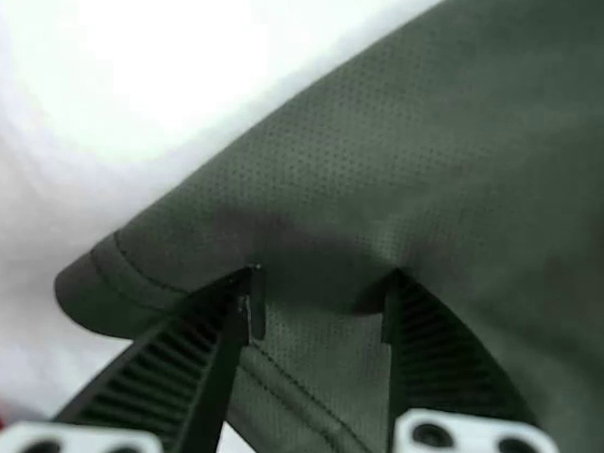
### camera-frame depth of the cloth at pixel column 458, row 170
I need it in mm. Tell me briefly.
I'd say 121 millimetres.

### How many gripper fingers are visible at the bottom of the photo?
Two fingers

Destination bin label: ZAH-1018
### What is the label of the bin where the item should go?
The destination bin is labelled ZAH-1018.

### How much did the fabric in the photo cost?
The photo can't show what the fabric cost.

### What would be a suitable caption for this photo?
A gripper hovers over a dark piece of stitched fabric lying on a pale surface.

